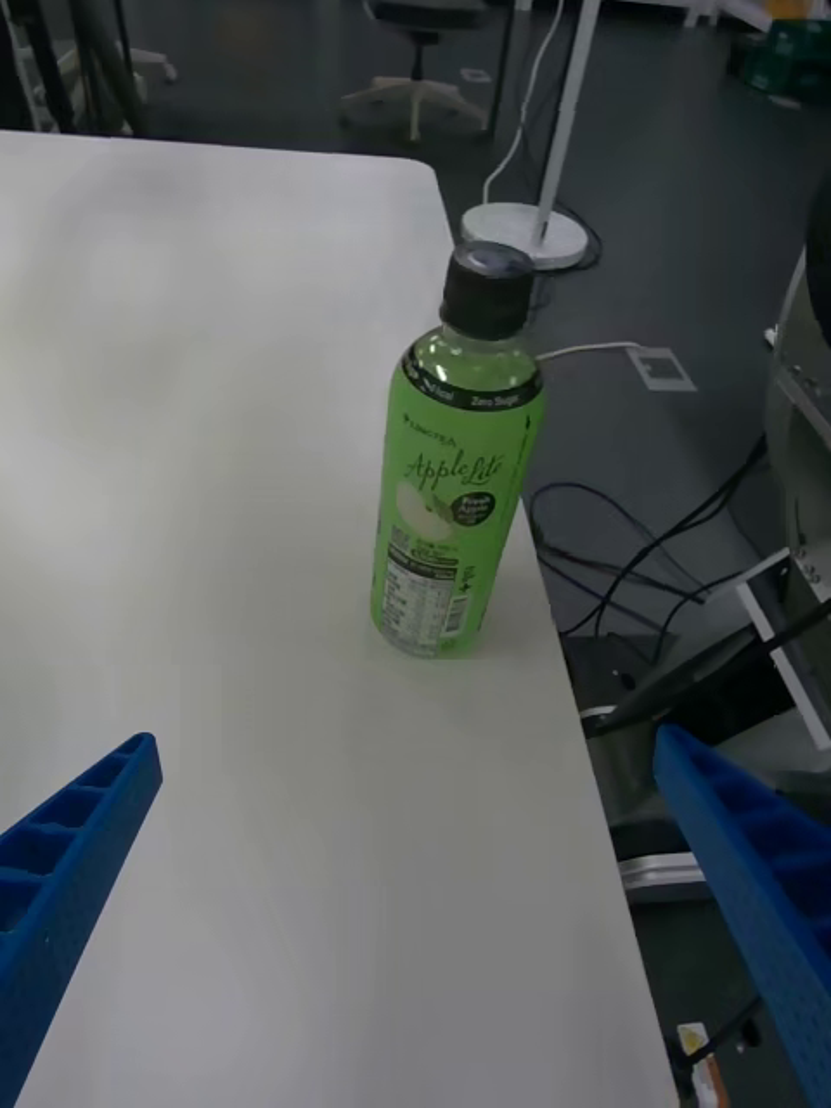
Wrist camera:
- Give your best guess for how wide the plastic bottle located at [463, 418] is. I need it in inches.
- roughly 2.3in
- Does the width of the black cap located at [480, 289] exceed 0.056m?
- Nope.
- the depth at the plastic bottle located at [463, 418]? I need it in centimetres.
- 24.9cm, roughly.
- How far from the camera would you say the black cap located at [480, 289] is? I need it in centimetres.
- The black cap located at [480, 289] sits about 23.0cm away.
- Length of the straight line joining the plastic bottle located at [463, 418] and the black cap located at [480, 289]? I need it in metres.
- Roughly 0.044m in a straight line.
